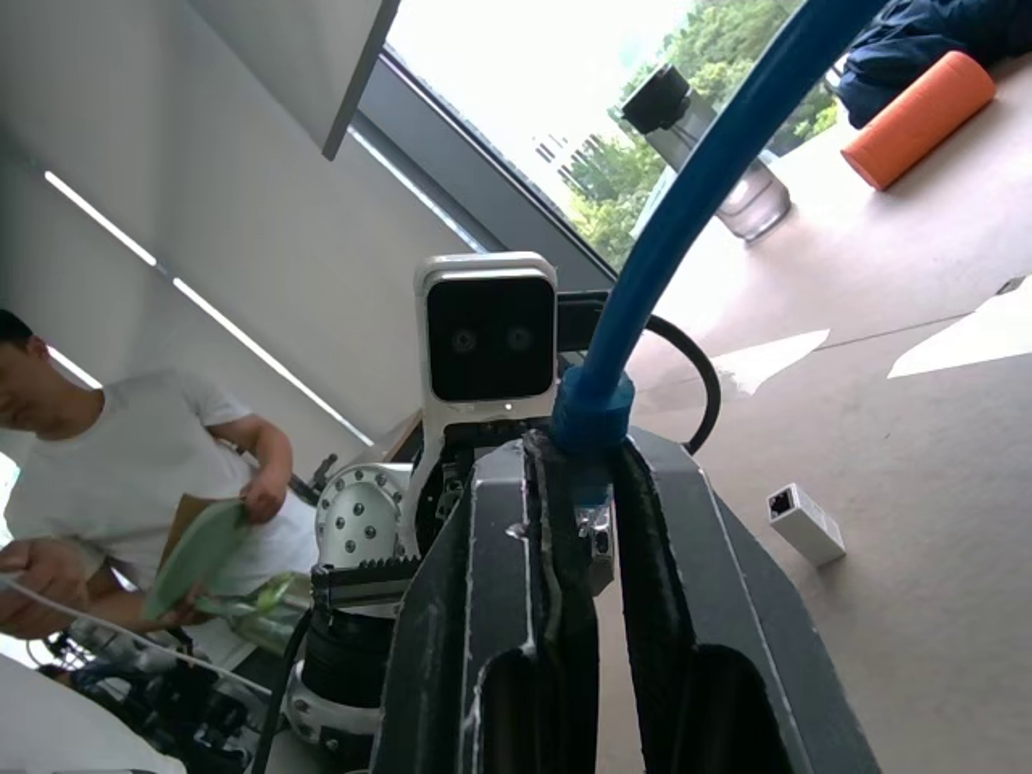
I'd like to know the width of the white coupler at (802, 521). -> 2.1 cm
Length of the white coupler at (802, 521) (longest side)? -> 3.9 cm
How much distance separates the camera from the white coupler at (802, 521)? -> 29.0 cm
